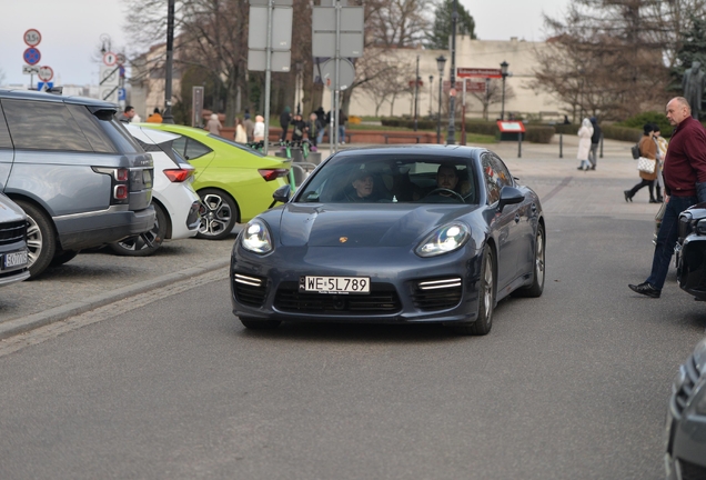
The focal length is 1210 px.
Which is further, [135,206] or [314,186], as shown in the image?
[135,206]

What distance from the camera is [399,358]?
7699 millimetres

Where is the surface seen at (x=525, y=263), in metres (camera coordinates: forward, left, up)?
(10.39, -1.48, -0.21)

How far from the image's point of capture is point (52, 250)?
11.1m

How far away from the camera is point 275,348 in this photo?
8.05 m

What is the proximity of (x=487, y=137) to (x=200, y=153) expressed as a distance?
53870 mm

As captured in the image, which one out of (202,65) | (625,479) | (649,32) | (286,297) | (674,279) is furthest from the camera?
(649,32)

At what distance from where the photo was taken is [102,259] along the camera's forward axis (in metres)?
13.5

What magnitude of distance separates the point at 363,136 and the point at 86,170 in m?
47.3

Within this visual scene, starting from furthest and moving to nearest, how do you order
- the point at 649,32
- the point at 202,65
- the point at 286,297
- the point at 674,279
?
the point at 649,32 → the point at 202,65 → the point at 674,279 → the point at 286,297

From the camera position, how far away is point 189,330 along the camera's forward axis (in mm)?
8859

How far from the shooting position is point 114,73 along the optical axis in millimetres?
31844

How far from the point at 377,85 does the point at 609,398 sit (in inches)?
2683

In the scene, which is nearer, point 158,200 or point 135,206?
point 135,206

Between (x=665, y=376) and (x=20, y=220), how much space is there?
4934 millimetres

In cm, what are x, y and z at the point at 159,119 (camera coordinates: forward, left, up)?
(3584, 574, 357)

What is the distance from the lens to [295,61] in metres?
57.2

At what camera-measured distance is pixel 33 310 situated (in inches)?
372

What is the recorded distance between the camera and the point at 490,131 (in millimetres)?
76875

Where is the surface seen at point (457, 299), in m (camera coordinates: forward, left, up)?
(8.19, -0.71, -0.40)

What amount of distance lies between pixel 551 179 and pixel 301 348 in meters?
28.4

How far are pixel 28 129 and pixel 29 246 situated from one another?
1.09m

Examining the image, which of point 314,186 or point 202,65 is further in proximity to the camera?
point 202,65
